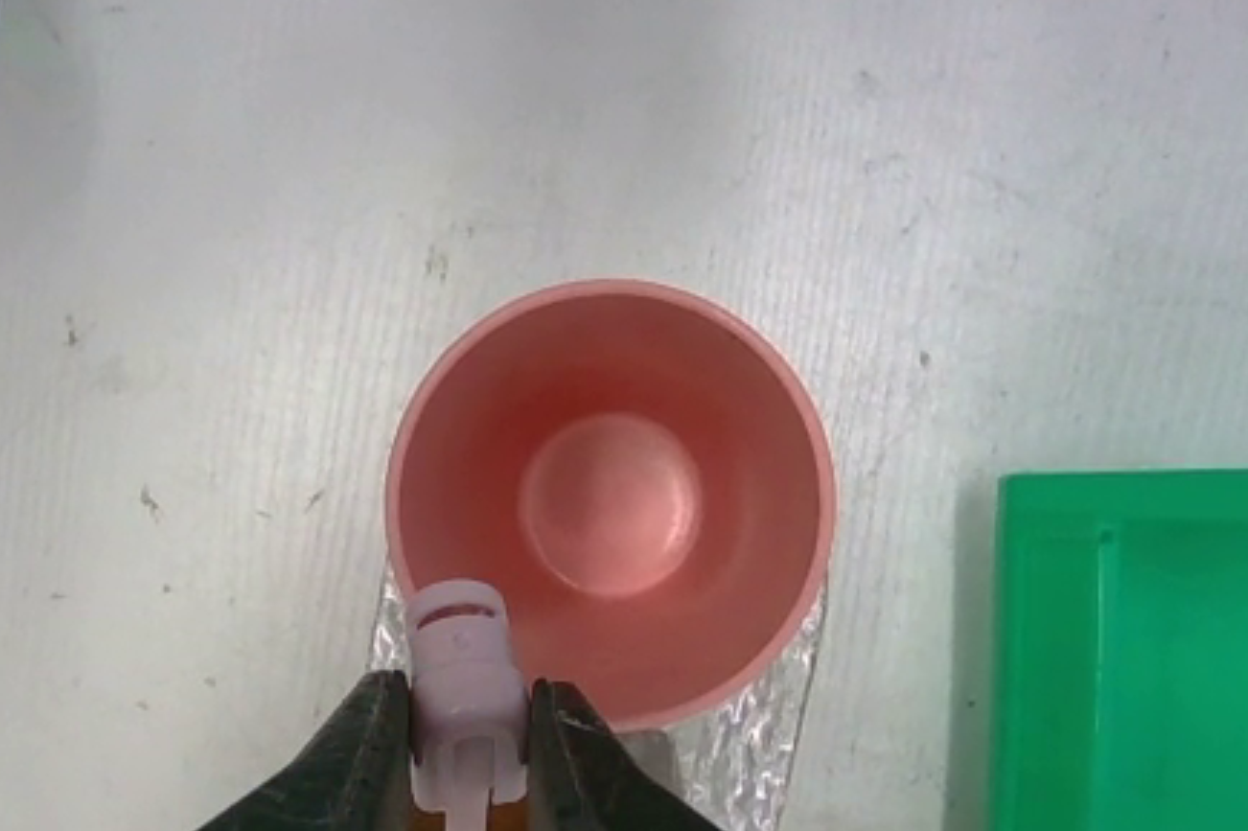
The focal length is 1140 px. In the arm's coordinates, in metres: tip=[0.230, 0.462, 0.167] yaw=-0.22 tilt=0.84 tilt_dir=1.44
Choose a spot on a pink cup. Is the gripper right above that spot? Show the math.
Pink cup: at (613, 458)
Where the gripper would land: (466, 710)
Gap right in the picture ≈ 0.021 m
Gap up in the picture ≈ 0.043 m
Picture right, in the arm's axes = (cos(yaw), sin(yaw)) = (cos(-0.22), sin(-0.22)) = (0.976, -0.218)
Picture up, in the arm's axes = (-sin(yaw), cos(yaw)) = (0.218, 0.976)
Move = gap right · picture right + gap up · picture up = 0.021 · (0.976, -0.218) + 0.043 · (0.218, 0.976) = (0.030, 0.037) m
Target = tip + move = (0.230, 0.462) + (0.030, 0.037) = (0.260, 0.499) m
Distance to move = √(0.030² + 0.037²) = 0.048 m
Lined up (within 0.02 m)? 0.048 ≥ 0.02, so no
